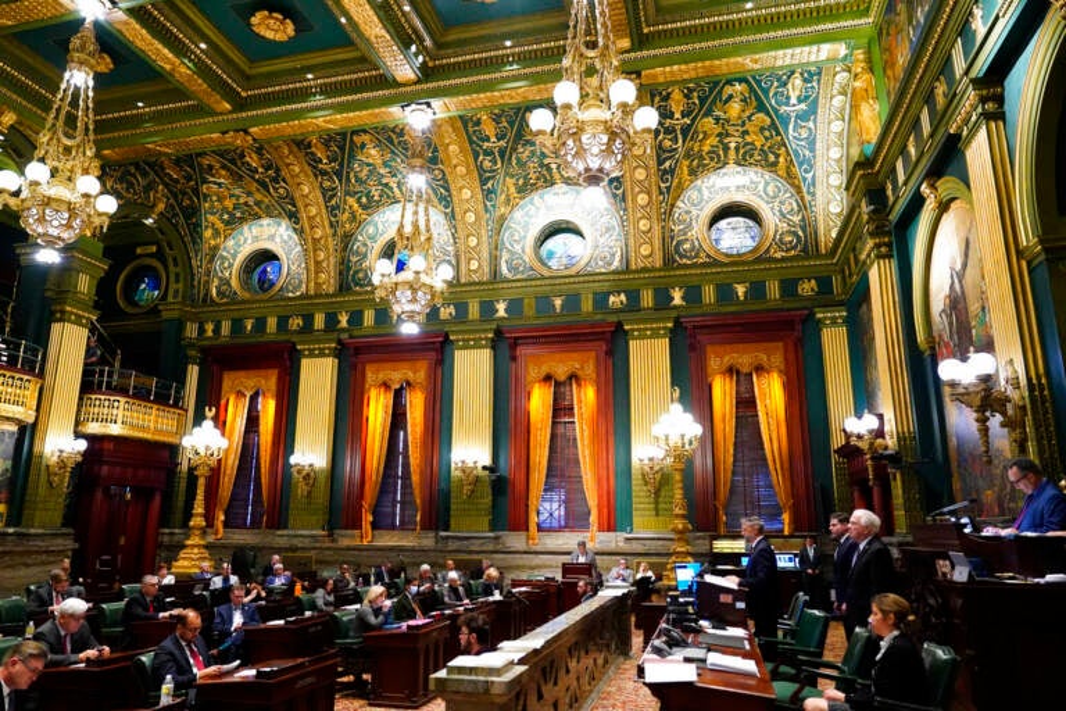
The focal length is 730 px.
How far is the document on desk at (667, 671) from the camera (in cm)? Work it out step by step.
Opposite edges: (643, 672), (697, 673)
Physical size: about 25.6 cm
Size in pixels = sqrt((697 - 643)^2 + (673 - 672)^2) = 54 px
Depth = focal length * physical size / size in pixels = 730 * 25.6 / 54 = 346.1 cm
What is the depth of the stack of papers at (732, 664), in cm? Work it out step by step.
Opposite edges: (705, 659), (758, 668)
Physical size: about 27.6 cm
Size in pixels = sqrt((758 - 705)^2 + (668 - 659)^2) = 54 px
Depth = focal length * physical size / size in pixels = 730 * 27.6 / 54 = 373.1 cm
